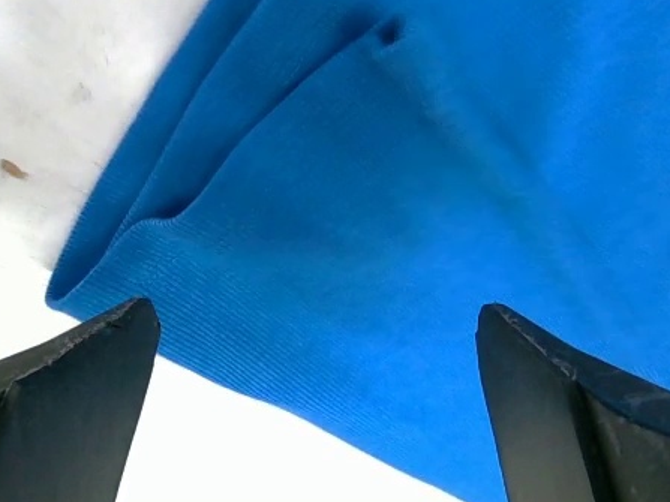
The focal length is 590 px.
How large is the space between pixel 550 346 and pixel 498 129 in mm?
80

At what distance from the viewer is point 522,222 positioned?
186 millimetres

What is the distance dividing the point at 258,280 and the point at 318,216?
0.028 m

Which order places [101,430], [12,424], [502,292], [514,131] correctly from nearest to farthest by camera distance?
[12,424], [101,430], [514,131], [502,292]

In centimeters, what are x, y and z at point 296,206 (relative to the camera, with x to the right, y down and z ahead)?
(-1.1, -1.3, 17.1)

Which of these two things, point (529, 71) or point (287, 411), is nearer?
point (529, 71)

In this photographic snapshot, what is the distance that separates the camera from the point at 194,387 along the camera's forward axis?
0.674 ft

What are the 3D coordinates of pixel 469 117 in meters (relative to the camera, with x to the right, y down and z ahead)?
(0.038, -0.037, 0.165)

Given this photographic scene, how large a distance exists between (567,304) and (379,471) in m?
0.103

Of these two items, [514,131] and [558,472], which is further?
[514,131]

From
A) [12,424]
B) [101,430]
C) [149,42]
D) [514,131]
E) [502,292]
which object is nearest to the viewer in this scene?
[12,424]

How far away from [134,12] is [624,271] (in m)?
0.174

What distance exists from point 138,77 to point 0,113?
0.036 meters

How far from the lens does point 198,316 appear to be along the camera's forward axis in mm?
181

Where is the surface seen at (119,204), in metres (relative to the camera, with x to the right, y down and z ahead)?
(-0.061, -0.013, 0.165)

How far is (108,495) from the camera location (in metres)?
0.122

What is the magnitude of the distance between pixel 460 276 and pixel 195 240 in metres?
0.085

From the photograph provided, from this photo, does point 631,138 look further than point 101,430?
Yes

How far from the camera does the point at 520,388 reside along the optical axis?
0.373ft

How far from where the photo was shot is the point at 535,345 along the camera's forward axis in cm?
11.0

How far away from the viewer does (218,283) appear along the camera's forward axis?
17.8cm

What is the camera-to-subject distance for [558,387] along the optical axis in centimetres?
9.4

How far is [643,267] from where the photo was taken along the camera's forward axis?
0.667 ft
